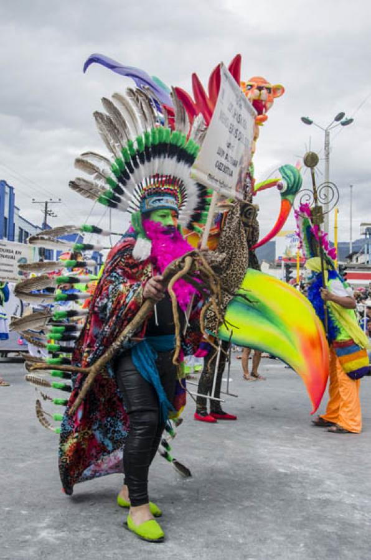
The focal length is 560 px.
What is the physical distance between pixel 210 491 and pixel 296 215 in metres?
3.08

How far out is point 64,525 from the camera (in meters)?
2.77

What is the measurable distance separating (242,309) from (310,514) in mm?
2580

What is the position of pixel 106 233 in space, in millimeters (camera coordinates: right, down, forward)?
(-437, -259, 3104)

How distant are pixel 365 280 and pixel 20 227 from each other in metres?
21.6

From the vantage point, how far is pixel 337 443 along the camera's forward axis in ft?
15.5

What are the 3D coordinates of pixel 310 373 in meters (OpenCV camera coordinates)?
(1.10, 0.82, 4.95)

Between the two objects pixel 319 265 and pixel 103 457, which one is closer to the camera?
pixel 103 457

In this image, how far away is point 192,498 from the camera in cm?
323

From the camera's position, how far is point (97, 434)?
3078 mm

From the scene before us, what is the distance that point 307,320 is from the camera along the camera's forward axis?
5.19 metres

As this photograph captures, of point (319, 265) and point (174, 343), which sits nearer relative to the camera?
point (174, 343)

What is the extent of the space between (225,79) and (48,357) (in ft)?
5.84

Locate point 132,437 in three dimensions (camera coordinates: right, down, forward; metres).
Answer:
(-0.26, 0.77, 2.77)

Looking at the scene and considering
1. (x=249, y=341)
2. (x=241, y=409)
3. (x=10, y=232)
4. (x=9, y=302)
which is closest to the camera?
(x=249, y=341)

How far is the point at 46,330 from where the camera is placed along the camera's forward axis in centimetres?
312

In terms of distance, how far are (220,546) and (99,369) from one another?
3.27 ft

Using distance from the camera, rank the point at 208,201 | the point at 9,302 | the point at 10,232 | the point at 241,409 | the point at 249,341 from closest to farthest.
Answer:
the point at 208,201, the point at 249,341, the point at 241,409, the point at 9,302, the point at 10,232

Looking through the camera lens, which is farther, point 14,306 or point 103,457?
point 14,306

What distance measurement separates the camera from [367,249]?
44.2 m

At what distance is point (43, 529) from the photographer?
2.71 m

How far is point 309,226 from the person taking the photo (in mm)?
5418

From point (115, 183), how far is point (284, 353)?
279cm
